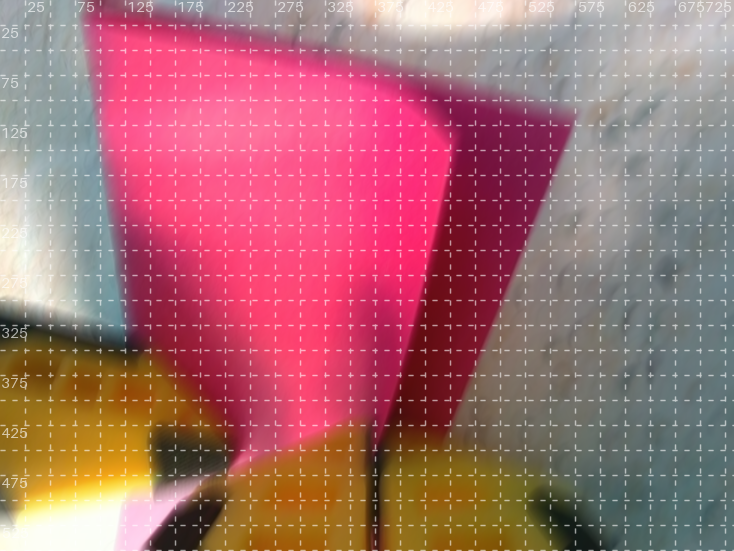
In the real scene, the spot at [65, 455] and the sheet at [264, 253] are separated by 72 millimeters, point to point.
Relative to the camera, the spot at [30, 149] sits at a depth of 150 millimeters.
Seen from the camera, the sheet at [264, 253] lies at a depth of 95 millimeters.
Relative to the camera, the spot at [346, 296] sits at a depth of 87 millimeters.
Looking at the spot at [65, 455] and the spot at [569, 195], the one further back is the spot at [65, 455].
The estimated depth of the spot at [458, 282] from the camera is 75 millimeters.
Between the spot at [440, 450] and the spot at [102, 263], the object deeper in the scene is the spot at [102, 263].
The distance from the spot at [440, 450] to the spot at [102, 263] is 121 millimeters.
